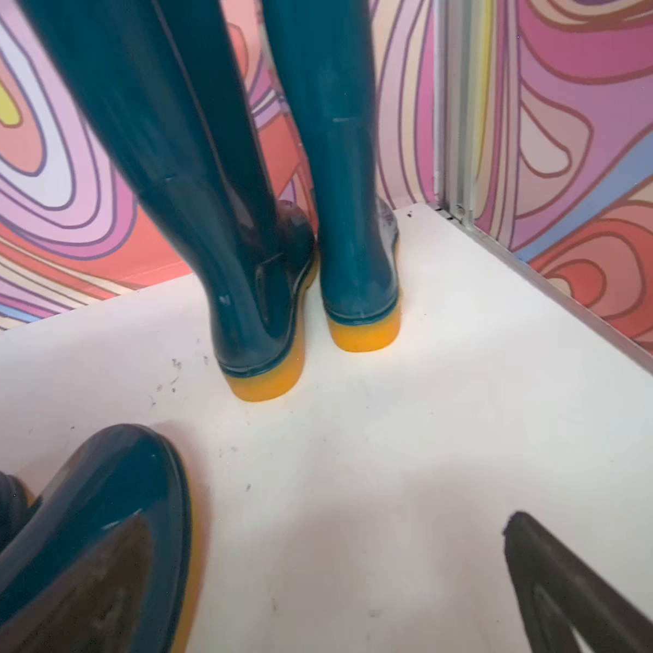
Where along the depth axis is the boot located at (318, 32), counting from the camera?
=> 15.4 centimetres.
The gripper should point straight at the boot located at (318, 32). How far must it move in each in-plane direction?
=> Left by 0.7 centimetres; up by 12.2 centimetres.
